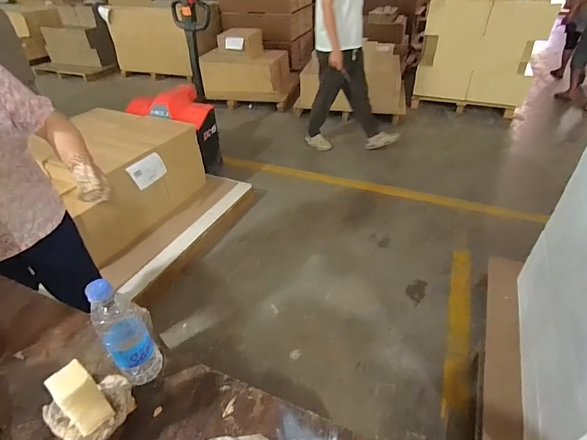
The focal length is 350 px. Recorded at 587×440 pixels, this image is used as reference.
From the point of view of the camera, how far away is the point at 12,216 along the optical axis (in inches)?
37.42

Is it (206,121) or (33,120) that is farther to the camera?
(206,121)

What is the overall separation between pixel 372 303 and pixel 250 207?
987 mm

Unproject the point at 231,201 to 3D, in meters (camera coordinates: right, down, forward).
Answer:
(-0.378, -0.116, 2.152)

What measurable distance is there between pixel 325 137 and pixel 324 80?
0.457 m

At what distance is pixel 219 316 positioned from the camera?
163.3cm

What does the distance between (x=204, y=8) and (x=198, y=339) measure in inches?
78.02

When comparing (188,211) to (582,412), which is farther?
(188,211)

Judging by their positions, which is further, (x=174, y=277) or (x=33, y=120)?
(x=174, y=277)

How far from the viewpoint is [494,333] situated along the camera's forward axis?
143.0 cm

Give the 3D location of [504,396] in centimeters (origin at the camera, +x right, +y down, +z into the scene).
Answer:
(76.6, 64.0, 120.7)

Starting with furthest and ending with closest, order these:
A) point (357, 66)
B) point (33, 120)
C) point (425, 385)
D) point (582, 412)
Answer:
point (357, 66) > point (425, 385) > point (33, 120) > point (582, 412)

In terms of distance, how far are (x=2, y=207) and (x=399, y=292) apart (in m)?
1.543

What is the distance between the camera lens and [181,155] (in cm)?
202.6

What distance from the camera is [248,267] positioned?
1783mm

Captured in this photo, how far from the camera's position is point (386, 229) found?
208.4 centimetres

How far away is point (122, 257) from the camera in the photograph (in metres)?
1.856

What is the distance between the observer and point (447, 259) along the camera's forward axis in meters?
1.676

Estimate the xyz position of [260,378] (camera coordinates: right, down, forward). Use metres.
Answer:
(-0.127, 0.637, 1.397)

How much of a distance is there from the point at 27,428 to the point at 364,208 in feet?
6.475

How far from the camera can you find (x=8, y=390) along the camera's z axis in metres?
0.609

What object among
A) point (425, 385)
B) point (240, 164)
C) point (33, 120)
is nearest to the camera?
point (33, 120)

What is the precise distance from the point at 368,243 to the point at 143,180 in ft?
4.056
